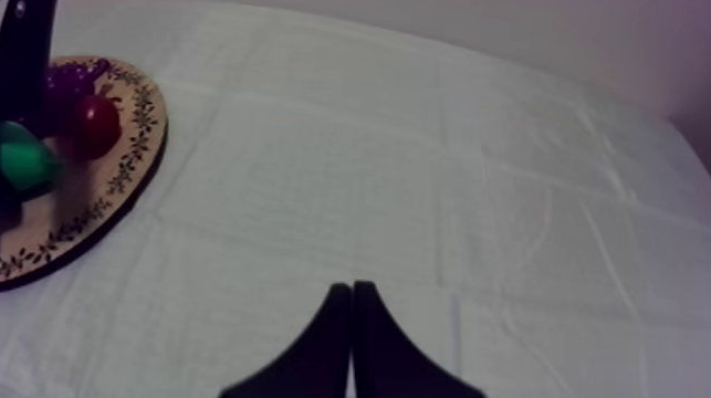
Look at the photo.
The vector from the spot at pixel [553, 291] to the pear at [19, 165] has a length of 44.5 centimeters.
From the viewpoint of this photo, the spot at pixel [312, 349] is 7.6 centimeters away.
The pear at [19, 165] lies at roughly 24.5 centimeters from the camera.
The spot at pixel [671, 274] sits 39.1 centimeters from the camera.
